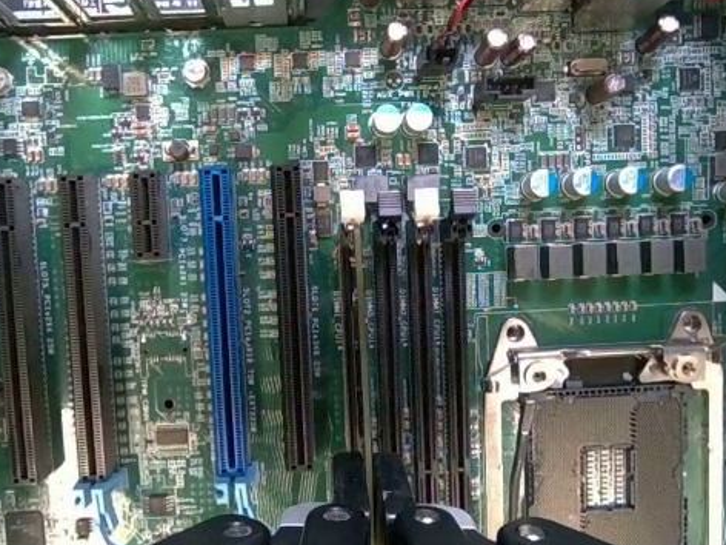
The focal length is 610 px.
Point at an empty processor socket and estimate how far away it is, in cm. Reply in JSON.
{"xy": [605, 462], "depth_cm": 19.0}
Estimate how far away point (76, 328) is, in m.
0.180
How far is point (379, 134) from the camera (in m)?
0.180
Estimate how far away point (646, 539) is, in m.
0.191
